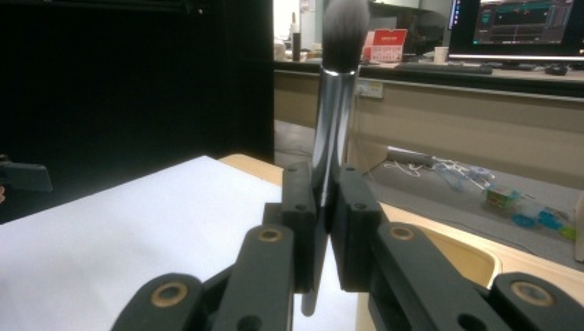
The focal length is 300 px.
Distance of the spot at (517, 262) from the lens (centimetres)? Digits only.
38.1

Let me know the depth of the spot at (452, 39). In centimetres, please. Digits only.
159.9

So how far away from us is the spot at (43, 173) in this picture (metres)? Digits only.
0.287

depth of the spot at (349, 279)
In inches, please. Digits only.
3.2

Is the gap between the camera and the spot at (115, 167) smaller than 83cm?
No

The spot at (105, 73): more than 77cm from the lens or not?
Yes

